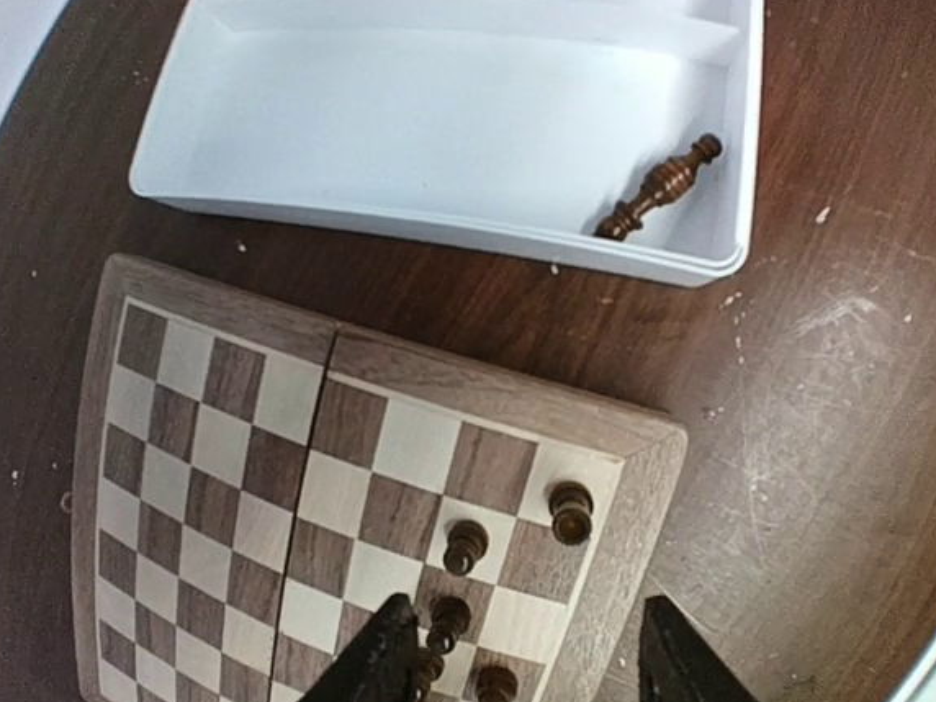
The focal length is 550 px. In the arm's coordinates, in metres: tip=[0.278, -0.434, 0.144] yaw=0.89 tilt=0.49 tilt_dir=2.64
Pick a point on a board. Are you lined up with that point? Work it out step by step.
Board: pixel (282, 460)
Going straight down, the gripper lands at: (552, 512)
Offset right in the image ≈ -0.114 m
Offset up in the image ≈ 0.007 m
Image right, in the arm's axes = (cos(yaw), sin(yaw)) = (cos(0.89), sin(0.89)) = (0.629, 0.777)
Image up, in the arm's axes = (-sin(yaw), cos(yaw)) = (-0.777, 0.629)
Move = offset right × image right + offset up × image up = -0.114 × (0.629, 0.777) + 0.007 × (-0.777, 0.629) = (-0.077, -0.084) m
Target = tip + move = (0.278, -0.434) + (-0.077, -0.084) = (0.201, -0.518) m
Distance to move = √((-0.077)² + (-0.084)²) = 0.114 m
Lined up (within 0.02 m)? 0.114 ≥ 0.02, so no
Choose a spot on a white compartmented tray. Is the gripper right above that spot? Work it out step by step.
White compartmented tray: pixel (467, 87)
Going straight down, the gripper lands at: (552, 512)
Offset right in the image ≈ -0.040 m
Offset up in the image ≈ 0.172 m
Image right, in the arm's axes = (cos(yaw), sin(yaw)) = (cos(0.89), sin(0.89)) = (0.629, 0.777)
Image up, in the arm's axes = (-sin(yaw), cos(yaw)) = (-0.777, 0.629)
Move = offset right × image right + offset up × image up = -0.040 × (0.629, 0.777) + 0.172 × (-0.777, 0.629) = (-0.159, 0.077) m
Target = tip + move = (0.278, -0.434) + (-0.159, 0.077) = (0.119, -0.357) m
Distance to move = √((-0.159)² + 0.077²) = 0.177 m
Lined up (within 0.02 m)? 0.177 ≥ 0.02, so no
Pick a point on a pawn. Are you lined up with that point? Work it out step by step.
Pawn: pixel (496, 681)
Going straight down, the gripper lands at: (552, 512)
Offset right in the image ≈ -0.023 m
Offset up in the image ≈ -0.083 m
Image right, in the arm's axes = (cos(yaw), sin(yaw)) = (cos(0.89), sin(0.89)) = (0.629, 0.777)
Image up, in the arm's axes = (-sin(yaw), cos(yaw)) = (-0.777, 0.629)
Move = offset right × image right + offset up × image up = -0.023 × (0.629, 0.777) + (-0.083) × (-0.777, 0.629) = (0.050, -0.070) m
Target = tip + move = (0.278, -0.434) + (0.050, -0.070) = (0.328, -0.504) m
Distance to move = √(0.050² + (-0.070)²) = 0.086 m
Lined up (within 0.02 m)? 0.086 ≥ 0.02, so no
